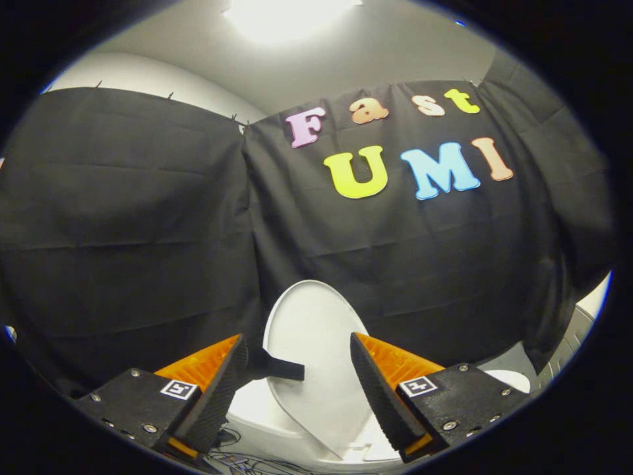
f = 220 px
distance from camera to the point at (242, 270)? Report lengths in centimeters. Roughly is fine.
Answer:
About 106 centimetres
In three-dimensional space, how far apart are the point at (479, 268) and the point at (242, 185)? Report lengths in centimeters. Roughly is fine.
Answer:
About 140 centimetres
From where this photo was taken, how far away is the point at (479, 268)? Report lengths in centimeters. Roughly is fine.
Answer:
About 84 centimetres
